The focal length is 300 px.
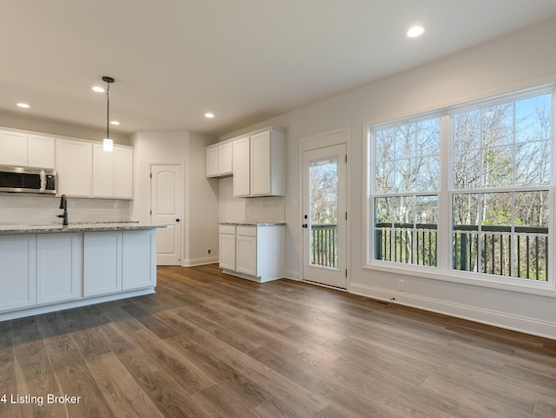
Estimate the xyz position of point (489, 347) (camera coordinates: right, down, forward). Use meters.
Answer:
(1.70, 1.11, 2.37)

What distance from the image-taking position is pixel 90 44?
295cm

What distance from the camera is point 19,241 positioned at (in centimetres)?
308

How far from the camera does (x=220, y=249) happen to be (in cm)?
536

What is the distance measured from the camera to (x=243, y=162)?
17.3 ft

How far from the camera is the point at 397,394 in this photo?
5.80 feet

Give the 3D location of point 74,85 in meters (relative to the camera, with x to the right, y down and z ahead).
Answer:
(-2.63, -1.59, 3.90)

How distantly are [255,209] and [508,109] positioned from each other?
3.97 metres

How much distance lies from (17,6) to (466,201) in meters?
4.41

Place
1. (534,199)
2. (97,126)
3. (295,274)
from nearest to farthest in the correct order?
(534,199), (295,274), (97,126)

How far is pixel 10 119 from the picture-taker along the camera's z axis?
5.18m

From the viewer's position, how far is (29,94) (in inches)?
165

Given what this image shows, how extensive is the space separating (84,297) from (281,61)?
3.52m

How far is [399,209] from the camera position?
365 cm

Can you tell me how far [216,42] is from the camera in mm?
2934

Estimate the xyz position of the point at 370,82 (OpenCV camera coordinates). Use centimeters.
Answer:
(119, -161, 379)

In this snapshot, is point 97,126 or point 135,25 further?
point 97,126

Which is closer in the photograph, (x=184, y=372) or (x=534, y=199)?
(x=184, y=372)

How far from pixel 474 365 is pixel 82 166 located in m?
6.47

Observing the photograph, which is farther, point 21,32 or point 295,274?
point 295,274

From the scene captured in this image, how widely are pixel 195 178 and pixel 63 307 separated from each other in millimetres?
3316

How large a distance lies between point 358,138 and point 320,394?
3093mm

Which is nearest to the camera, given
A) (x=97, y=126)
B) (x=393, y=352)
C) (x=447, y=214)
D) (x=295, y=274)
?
(x=393, y=352)
